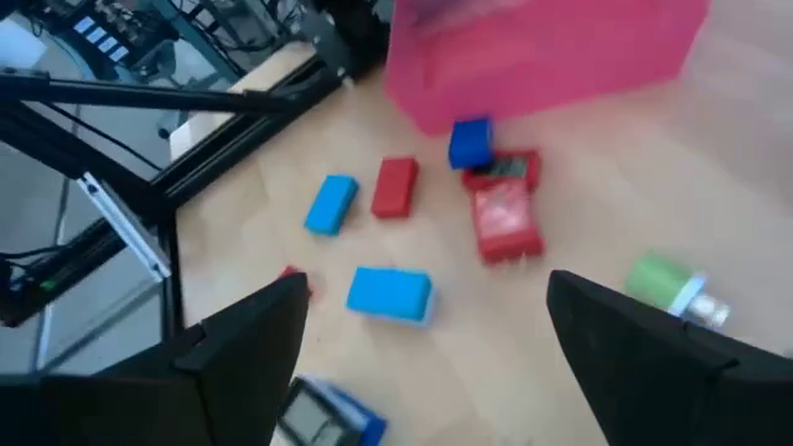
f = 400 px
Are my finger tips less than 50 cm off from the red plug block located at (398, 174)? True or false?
true
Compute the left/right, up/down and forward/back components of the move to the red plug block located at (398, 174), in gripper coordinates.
1.0 cm left, 3.4 cm down and 27.7 cm forward
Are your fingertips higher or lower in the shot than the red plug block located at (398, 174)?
lower
